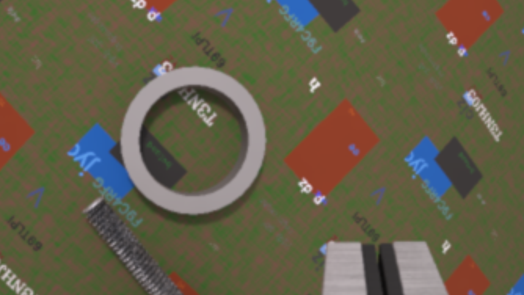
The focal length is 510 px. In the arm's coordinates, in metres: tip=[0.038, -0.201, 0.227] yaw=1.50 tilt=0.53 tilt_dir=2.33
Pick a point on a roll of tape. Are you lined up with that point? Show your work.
Roll of tape: at (247, 146)
Where the gripper would land: (188, 177)
Gap right in the picture ≈ 0.039 m
Gap up in the picture ≈ 0.022 m
Picture right, in the arm's axes = (cos(yaw), sin(yaw)) = (cos(1.50), sin(1.50)) = (0.071, 0.997)
Picture up, in the arm's axes = (-sin(yaw), cos(yaw)) = (-0.997, 0.071)
Move = gap right * picture right + gap up * picture up = 0.039 * (0.071, 0.997) + 0.022 * (-0.997, 0.071) = (-0.019, 0.040) m
Goal = tip + move = (0.038, -0.201) + (-0.019, 0.040) = (0.019, -0.161) m
Length of the move = sqrt((-0.019)^2 + 0.040^2) = 0.044 m
Lined up (within 0.02 m)? 0.044 >= 0.02, so no
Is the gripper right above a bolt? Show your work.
Bolt: at (151, 276)
Where the gripper would land: (188, 177)
Gap right in the picture ≈ -0.032 m
Gap up in the picture ≈ -0.065 m
Picture right, in the arm's axes = (cos(yaw), sin(yaw)) = (cos(1.50), sin(1.50)) = (0.071, 0.997)
Picture up, in the arm's axes = (-sin(yaw), cos(yaw)) = (-0.997, 0.071)
Move = gap right * picture right + gap up * picture up = -0.032 * (0.071, 0.997) + (-0.065) * (-0.997, 0.071) = (0.063, -0.037) m
Goal = tip + move = (0.038, -0.201) + (0.063, -0.037) = (0.101, -0.238) m
Length of the move = sqrt(0.063^2 + (-0.037)^2) = 0.073 m
Lined up (within 0.02 m)? 0.073 >= 0.02, so no
